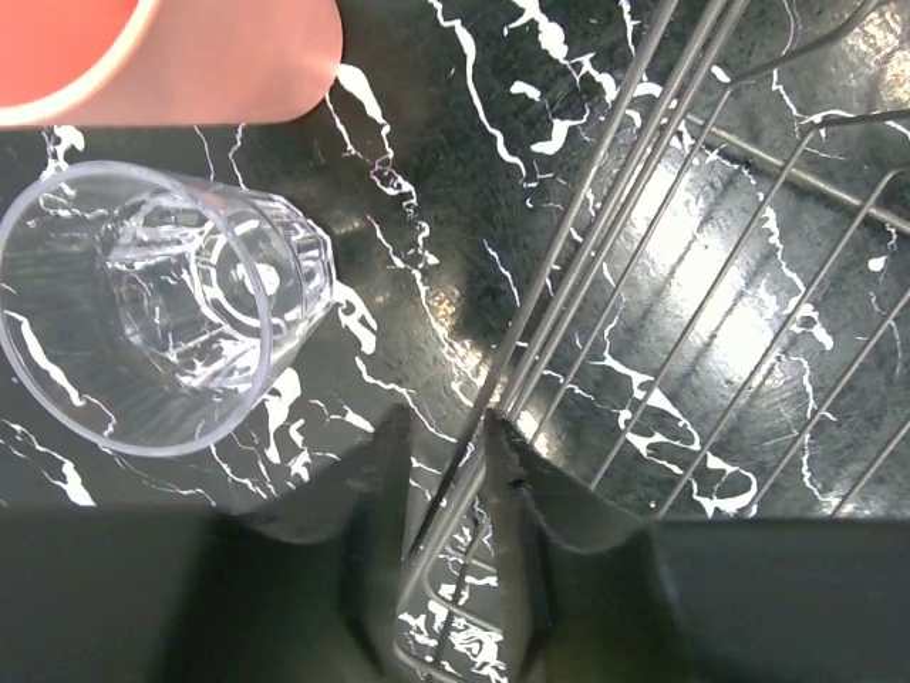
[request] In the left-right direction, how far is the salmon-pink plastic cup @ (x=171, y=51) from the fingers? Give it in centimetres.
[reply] left 5.4
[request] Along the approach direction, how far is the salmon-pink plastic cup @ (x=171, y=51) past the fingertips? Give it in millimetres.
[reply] 31
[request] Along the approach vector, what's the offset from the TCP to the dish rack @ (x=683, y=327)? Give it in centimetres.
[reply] 7.1
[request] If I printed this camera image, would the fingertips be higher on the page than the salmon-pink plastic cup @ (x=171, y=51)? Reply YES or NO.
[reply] NO
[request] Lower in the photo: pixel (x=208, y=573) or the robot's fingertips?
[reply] pixel (x=208, y=573)
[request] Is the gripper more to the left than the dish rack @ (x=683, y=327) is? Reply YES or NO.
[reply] YES
